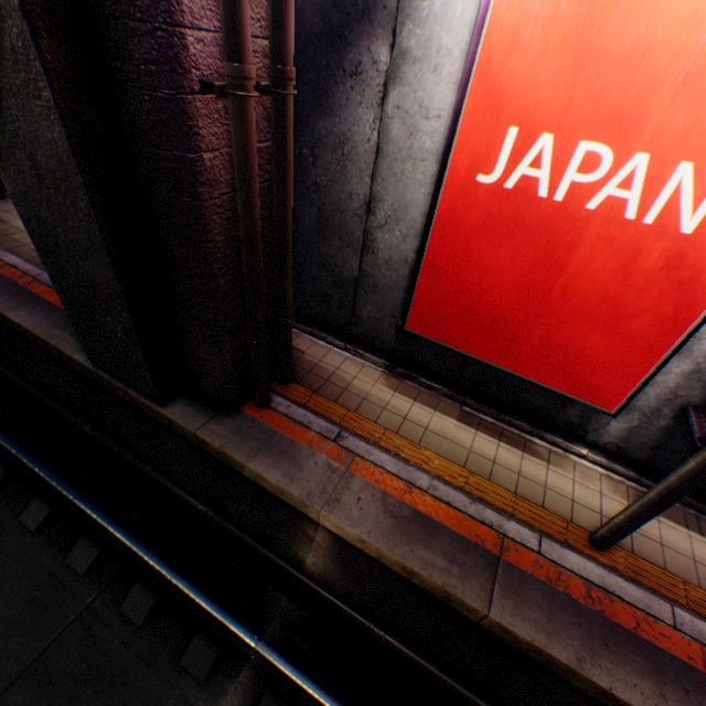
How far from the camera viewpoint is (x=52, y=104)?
2695 mm

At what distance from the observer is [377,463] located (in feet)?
15.4

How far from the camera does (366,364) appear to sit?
6145 millimetres

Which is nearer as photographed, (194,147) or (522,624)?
(194,147)

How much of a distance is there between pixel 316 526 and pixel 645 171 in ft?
16.1

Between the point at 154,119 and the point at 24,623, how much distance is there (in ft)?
18.1

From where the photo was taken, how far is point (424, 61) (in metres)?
3.66

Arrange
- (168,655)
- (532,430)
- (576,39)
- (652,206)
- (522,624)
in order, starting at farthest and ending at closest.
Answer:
1. (532,430)
2. (168,655)
3. (522,624)
4. (652,206)
5. (576,39)

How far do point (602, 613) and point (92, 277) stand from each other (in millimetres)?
6547

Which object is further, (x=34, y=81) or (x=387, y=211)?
(x=387, y=211)

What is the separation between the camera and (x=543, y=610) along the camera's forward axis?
3.64 meters

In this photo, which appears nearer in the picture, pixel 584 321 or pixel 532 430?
pixel 584 321

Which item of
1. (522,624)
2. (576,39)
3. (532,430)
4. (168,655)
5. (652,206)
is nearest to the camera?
(576,39)

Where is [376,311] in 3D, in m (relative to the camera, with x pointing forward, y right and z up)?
(5.68, 0.38, 0.67)

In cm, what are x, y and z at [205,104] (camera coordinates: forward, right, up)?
(289, -121, 204)

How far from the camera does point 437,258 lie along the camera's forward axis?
4.02 m

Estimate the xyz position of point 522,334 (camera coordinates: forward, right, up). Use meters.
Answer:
(4.02, 1.93, 0.21)

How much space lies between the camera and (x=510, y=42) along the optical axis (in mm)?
2789

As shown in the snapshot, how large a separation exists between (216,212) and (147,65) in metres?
1.14

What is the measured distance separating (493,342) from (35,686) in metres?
6.16

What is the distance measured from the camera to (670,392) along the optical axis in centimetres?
422

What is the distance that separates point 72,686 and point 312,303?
5537 mm

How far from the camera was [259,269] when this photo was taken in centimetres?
378
